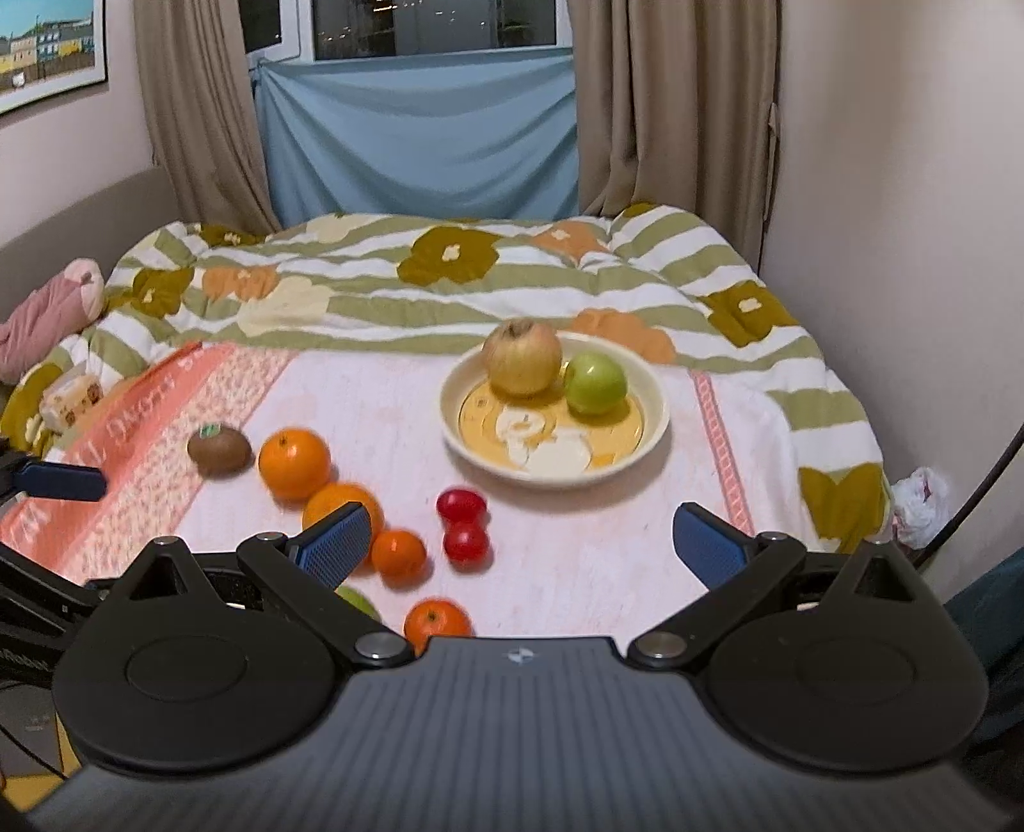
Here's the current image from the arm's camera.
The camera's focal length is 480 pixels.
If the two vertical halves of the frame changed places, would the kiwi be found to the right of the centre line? Yes
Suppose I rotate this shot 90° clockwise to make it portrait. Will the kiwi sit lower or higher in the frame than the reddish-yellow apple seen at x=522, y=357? Higher
